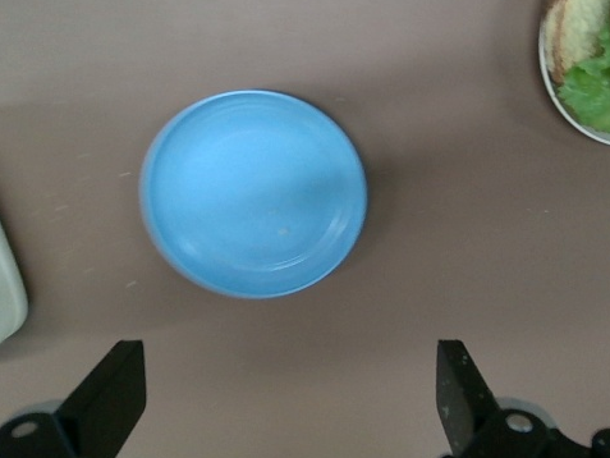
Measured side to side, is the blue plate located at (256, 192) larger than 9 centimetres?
yes
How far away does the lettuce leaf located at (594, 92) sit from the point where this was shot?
I'd estimate 41.5 centimetres.
